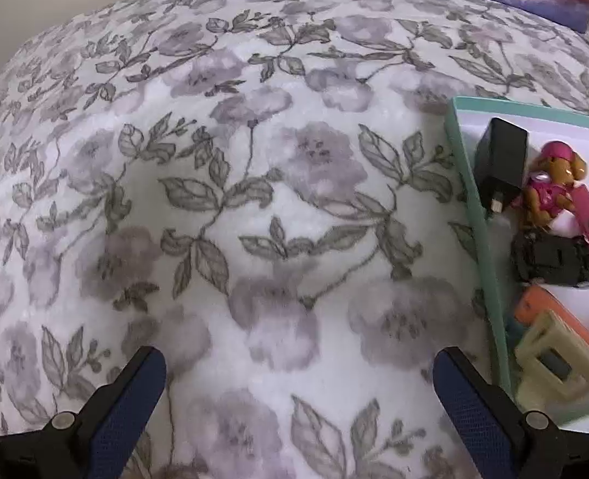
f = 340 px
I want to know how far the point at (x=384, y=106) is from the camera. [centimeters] 25.1 cm
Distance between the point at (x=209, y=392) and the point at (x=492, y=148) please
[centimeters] 22.9 cm
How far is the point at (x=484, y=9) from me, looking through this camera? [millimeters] 315 mm
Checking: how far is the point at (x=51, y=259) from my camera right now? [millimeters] 229 mm
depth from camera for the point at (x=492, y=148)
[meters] 0.181 m
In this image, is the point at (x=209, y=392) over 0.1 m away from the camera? Yes
